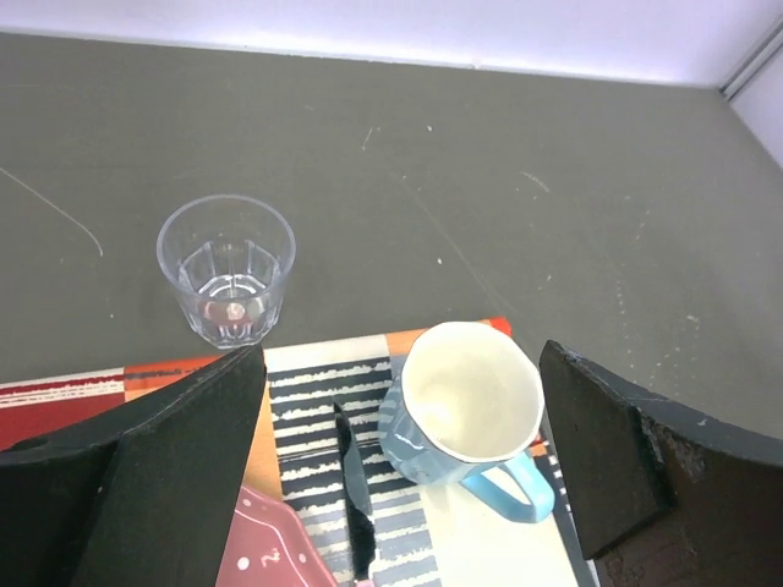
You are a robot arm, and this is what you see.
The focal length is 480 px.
- What is the fingertip distance to the pink dotted plate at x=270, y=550 in centimeters?
= 20.9
